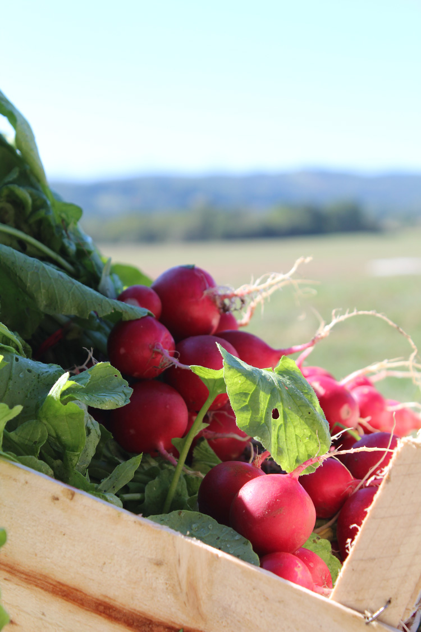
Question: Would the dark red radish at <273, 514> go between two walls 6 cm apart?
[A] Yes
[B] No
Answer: A

